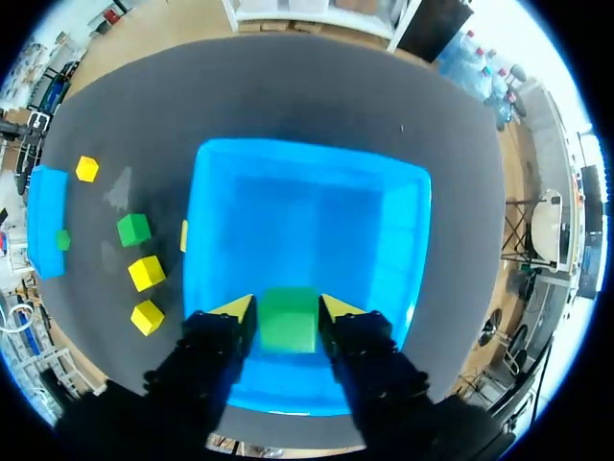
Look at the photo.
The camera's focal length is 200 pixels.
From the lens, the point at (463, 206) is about 19.2 cm away.
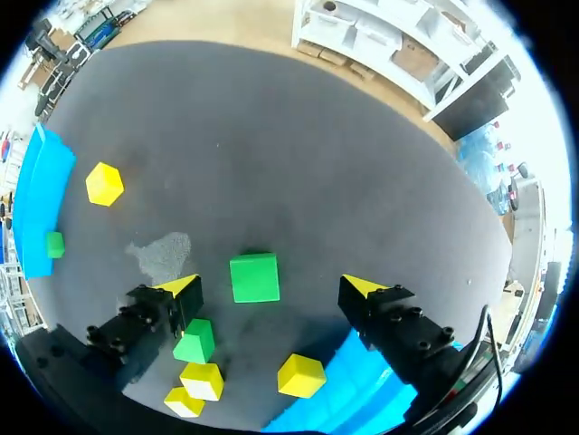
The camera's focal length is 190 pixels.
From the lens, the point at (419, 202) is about 14.8 cm away.
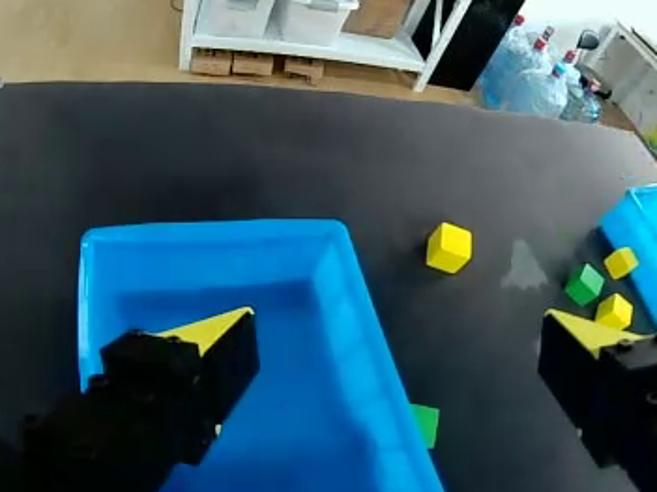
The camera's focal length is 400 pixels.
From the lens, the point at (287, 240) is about 25.1 cm away.
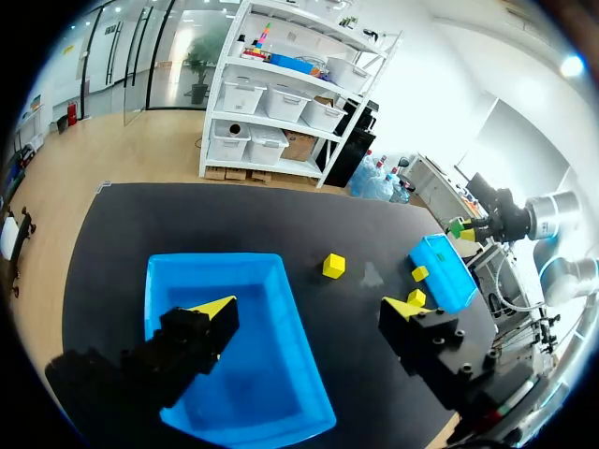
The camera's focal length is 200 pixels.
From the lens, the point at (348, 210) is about 52.0 cm away.
